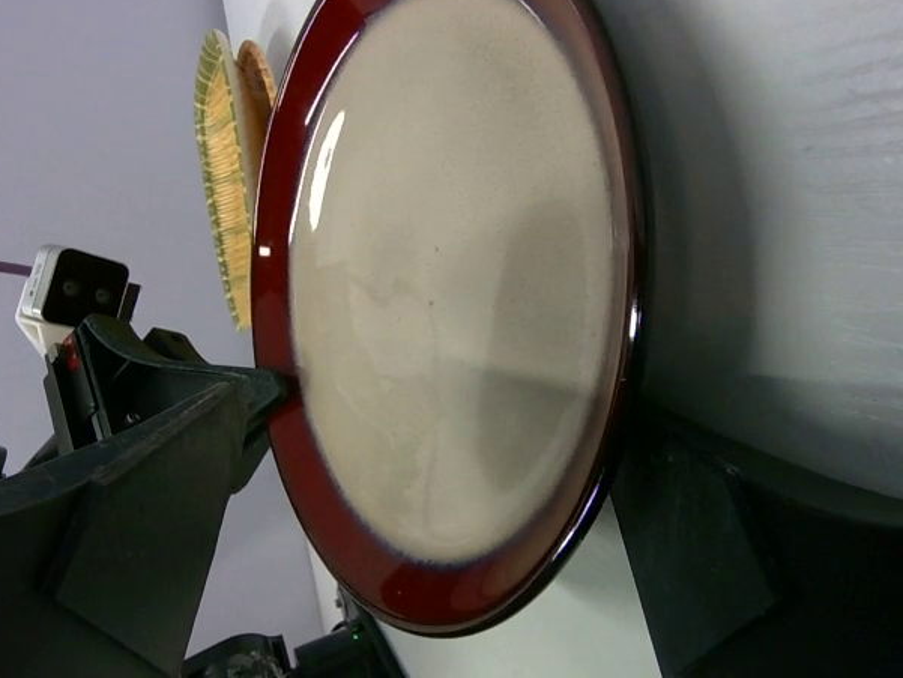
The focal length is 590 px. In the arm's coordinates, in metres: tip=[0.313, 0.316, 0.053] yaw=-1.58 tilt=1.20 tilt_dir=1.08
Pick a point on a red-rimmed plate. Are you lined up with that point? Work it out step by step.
Red-rimmed plate: at (449, 220)
Where the gripper would land if lowered vertically: (496, 378)
Error right in the picture ≈ -0.033 m
Error up in the picture ≈ 0.035 m
Picture right, in the arm's axes = (cos(yaw), sin(yaw)) = (cos(-1.58), sin(-1.58)) = (-0.009, -1.000)
Picture up, in the arm's axes = (-sin(yaw), cos(yaw)) = (1.000, -0.009)
Move = error right · picture right + error up · picture up = -0.033 · (-0.009, -1.000) + 0.035 · (1.000, -0.009) = (0.035, 0.033) m
Goal = tip + move = (0.313, 0.316) + (0.035, 0.033) = (0.348, 0.349) m
Length of the move = √(0.035² + 0.033²) = 0.048 m
Lined up (within 0.02 m)? 0.048 ≥ 0.02, so no
